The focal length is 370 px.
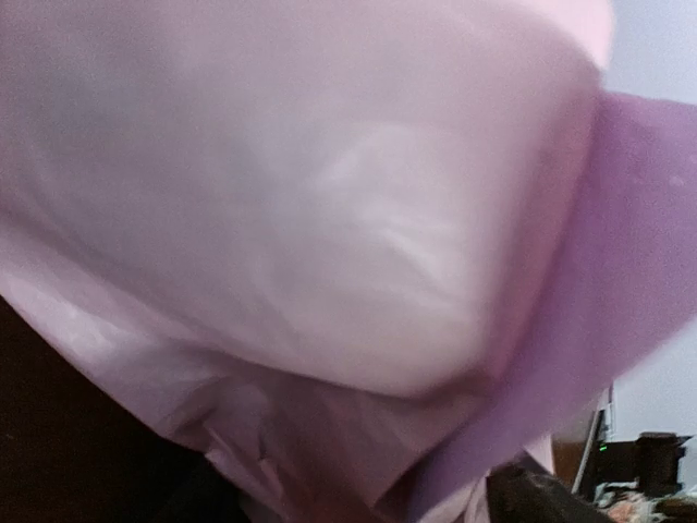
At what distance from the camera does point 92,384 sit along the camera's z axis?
6.8cm

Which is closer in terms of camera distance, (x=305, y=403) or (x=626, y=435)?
(x=305, y=403)

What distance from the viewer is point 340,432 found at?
0.075 meters

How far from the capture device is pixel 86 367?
0.210 feet

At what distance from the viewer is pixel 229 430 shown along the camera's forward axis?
0.237 ft

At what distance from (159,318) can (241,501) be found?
47 mm

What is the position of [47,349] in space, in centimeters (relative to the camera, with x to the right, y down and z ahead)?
(-7.2, 1.8, 6.3)

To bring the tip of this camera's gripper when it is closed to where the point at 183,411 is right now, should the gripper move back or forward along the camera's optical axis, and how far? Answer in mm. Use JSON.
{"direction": "back", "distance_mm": 23}

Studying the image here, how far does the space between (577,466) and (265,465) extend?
479 millimetres

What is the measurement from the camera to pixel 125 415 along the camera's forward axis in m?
0.072

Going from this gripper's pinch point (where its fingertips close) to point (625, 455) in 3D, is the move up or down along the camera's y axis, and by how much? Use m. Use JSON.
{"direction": "down", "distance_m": 0.202}

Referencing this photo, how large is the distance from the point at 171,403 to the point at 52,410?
0.034 m

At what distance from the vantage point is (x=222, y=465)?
70 mm

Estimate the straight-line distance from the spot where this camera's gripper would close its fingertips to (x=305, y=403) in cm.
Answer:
3.3

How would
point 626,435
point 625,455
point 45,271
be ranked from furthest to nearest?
point 626,435 → point 625,455 → point 45,271

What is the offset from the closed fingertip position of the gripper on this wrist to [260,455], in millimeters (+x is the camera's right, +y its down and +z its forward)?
(-23, -12, -21)

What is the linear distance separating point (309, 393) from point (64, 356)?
0.058 meters

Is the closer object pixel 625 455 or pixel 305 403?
pixel 305 403

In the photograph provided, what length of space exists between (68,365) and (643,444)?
58.4 centimetres

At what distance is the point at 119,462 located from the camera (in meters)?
0.070

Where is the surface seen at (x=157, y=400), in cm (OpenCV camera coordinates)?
(-4.4, 2.8, 6.9)

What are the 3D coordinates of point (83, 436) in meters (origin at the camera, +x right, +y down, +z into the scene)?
(-0.067, 0.040, 0.066)

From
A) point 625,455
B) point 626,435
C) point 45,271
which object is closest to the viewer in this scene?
point 45,271

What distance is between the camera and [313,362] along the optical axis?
0.073m

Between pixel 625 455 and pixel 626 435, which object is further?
pixel 626 435

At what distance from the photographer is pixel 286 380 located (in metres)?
0.075
